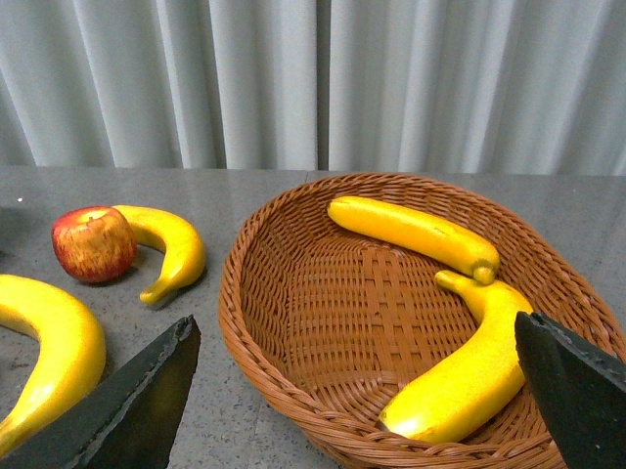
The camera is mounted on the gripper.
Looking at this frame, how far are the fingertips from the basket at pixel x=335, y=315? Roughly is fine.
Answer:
23 centimeters
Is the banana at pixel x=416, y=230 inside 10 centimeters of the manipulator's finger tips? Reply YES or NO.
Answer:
NO
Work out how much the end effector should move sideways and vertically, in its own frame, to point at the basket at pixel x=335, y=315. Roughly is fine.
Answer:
right 1 centimeter, then down 15 centimeters
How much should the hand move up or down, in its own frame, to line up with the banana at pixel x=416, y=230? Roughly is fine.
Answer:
down 11 centimeters
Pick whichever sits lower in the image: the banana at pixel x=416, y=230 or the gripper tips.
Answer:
the gripper tips
